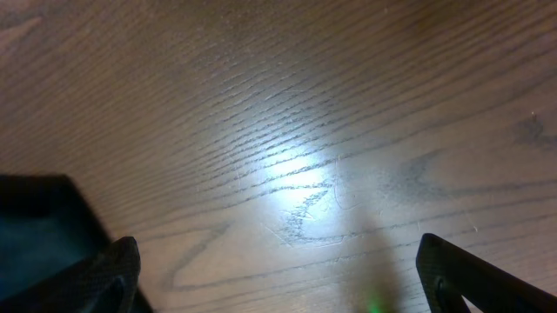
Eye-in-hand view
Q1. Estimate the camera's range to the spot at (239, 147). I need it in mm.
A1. 195 mm

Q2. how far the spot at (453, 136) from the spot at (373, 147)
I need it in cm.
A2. 4.9 cm

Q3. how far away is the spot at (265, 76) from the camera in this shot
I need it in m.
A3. 0.171 m

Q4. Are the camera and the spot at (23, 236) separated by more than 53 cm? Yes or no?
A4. no

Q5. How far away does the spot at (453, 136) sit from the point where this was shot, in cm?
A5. 17.7 cm

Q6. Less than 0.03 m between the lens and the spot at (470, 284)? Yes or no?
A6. no

